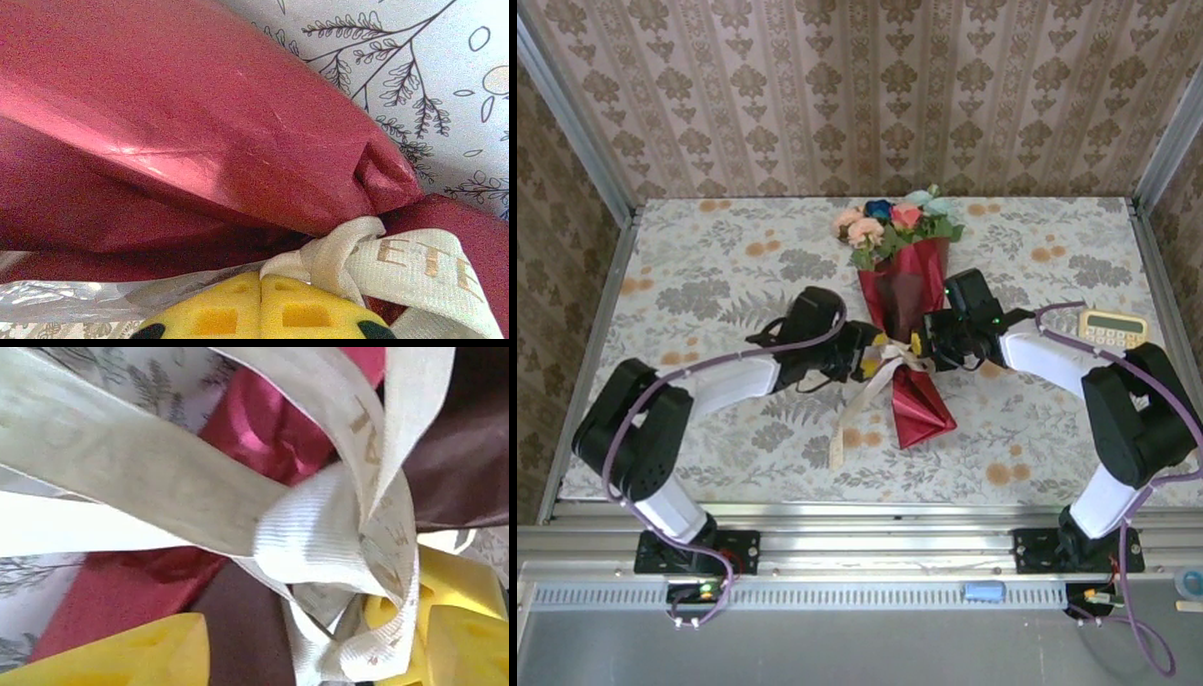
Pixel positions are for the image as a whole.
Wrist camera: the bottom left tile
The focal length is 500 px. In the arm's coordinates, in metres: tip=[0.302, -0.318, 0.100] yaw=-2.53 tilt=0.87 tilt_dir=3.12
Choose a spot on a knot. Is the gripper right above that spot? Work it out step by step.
Knot: at (319, 526)
Spot straight below the gripper: (164, 478)
Offset right in the picture: about 0.016 m
Offset up in the picture: about 0.001 m
Picture right, in the arm's axes = (cos(yaw), sin(yaw)) = (cos(-2.53), sin(-2.53)) = (-0.819, -0.574)
Picture up, in the arm's axes = (-sin(yaw), cos(yaw)) = (0.574, -0.819)
Move = offset right * picture right + offset up * picture up = 0.016 * (-0.819, -0.574) + 0.001 * (0.574, -0.819) = (-0.013, -0.010) m
Goal = tip + move = (0.302, -0.318) + (-0.013, -0.010) = (0.289, -0.328) m
Distance to move = sqrt((-0.013)^2 + (-0.010)^2) = 0.016 m
Lined up (within 0.02 m)? 0.016 < 0.02, so yes
